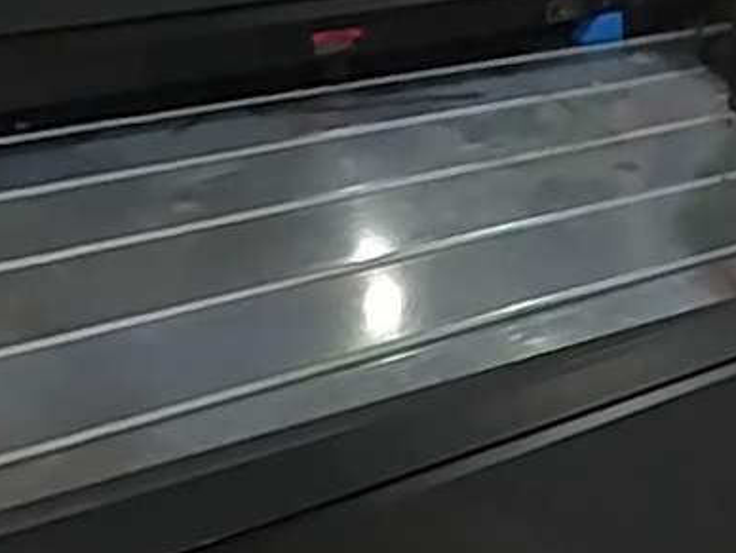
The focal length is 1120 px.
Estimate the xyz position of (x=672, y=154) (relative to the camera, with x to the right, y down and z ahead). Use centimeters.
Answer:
(29.3, -11.7, 105.5)

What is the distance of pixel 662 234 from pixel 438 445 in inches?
19.22

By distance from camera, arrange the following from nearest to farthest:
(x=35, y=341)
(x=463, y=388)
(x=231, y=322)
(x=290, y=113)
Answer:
(x=463, y=388) → (x=35, y=341) → (x=231, y=322) → (x=290, y=113)

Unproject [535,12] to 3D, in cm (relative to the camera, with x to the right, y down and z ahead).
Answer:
(18.8, -29.8, 123.9)

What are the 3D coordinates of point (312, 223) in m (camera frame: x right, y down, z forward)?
(-0.047, -0.045, 0.957)

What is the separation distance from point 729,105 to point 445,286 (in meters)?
0.45

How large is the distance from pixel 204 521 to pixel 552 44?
0.89 m

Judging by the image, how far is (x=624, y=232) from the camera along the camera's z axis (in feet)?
3.11

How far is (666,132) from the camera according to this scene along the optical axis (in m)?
1.10

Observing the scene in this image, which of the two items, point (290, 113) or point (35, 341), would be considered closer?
point (35, 341)

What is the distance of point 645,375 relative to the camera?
606 mm

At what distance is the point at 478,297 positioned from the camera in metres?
0.89

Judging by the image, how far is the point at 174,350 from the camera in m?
0.81

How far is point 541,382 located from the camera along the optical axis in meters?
0.61

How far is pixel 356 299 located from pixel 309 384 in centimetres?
13.9

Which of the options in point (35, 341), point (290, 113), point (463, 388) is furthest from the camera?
point (290, 113)

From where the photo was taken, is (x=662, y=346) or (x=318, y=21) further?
(x=318, y=21)

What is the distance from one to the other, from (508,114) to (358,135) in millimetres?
173

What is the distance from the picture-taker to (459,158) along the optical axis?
3.432ft

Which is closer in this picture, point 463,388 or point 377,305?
point 463,388

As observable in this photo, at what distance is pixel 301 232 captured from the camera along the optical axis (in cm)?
95.0

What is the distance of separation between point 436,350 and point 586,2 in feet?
2.19

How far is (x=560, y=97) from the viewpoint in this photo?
1.17 meters
